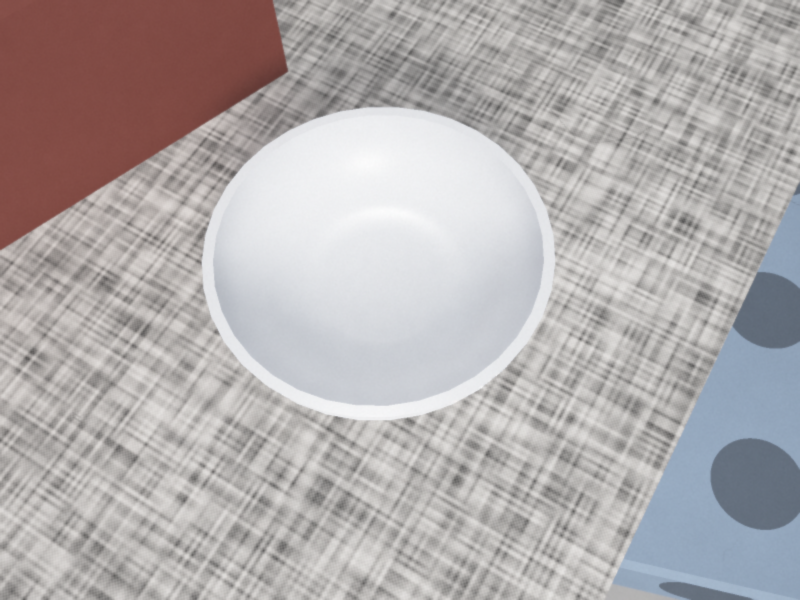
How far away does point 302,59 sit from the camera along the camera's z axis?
0.304 meters

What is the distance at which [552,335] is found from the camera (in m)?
0.256

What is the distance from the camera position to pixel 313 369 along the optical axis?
245 millimetres

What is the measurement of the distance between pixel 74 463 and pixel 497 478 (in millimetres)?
118

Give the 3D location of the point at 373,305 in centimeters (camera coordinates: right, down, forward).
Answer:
(-0.8, 0.2, 25.7)

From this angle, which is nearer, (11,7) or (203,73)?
(11,7)

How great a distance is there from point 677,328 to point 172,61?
0.170 m

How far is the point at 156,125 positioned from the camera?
279 millimetres

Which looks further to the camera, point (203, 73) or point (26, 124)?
point (203, 73)

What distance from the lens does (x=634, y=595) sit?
1099 millimetres

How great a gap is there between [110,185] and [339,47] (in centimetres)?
9.2

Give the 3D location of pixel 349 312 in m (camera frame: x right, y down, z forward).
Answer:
(-0.015, 0.004, 0.256)

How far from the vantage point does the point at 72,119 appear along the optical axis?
254 millimetres

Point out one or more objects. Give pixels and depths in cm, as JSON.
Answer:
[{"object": "bowl", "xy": [378, 263], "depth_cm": 26.3}]

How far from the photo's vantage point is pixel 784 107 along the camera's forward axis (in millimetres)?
288

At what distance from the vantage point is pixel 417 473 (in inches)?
9.41

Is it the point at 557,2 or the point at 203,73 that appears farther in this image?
the point at 557,2

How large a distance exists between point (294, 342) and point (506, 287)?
0.207 feet
